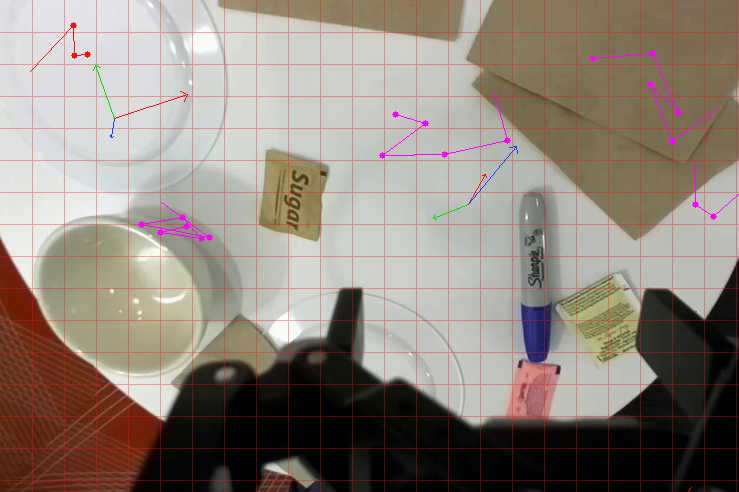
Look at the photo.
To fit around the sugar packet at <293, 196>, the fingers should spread 0.046 m.
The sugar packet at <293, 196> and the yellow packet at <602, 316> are 0.257 m apart.
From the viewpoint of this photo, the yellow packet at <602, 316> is 0.401 m away.
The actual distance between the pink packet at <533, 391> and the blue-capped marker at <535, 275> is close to 0.114 m.
